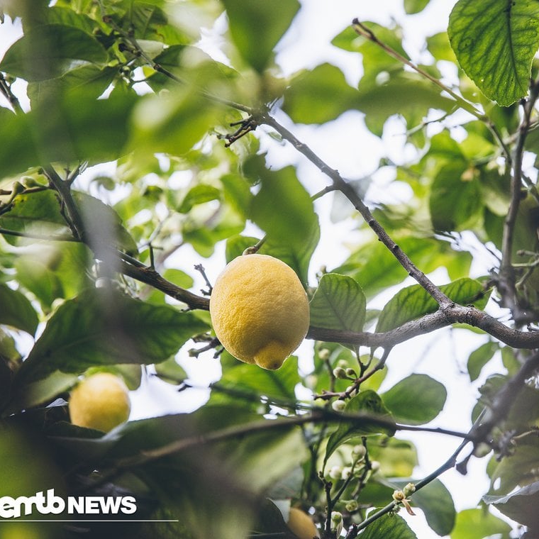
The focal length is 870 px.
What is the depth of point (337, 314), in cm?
65.9
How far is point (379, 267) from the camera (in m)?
0.774
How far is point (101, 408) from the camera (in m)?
0.727
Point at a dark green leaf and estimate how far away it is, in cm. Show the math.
Position in the image: (108, 335)
Edges: (32, 349), (205, 323)
Apparent size = √((205 − 32)² + (349 − 323)²) = 175 px
True size ≈ 11.6 cm
Depth = focal length × true size ÷ apparent size = 870 × 11.6 ÷ 175 = 57.7 cm
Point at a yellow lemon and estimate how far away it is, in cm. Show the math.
Position in the image: (259, 310)
Edges: (246, 254), (274, 369)
Apparent size = √((274 − 246)² + (369 − 254)²) = 118 px
True size ≈ 8.0 cm
Depth = focal length × true size ÷ apparent size = 870 × 8.0 ÷ 118 = 59.0 cm
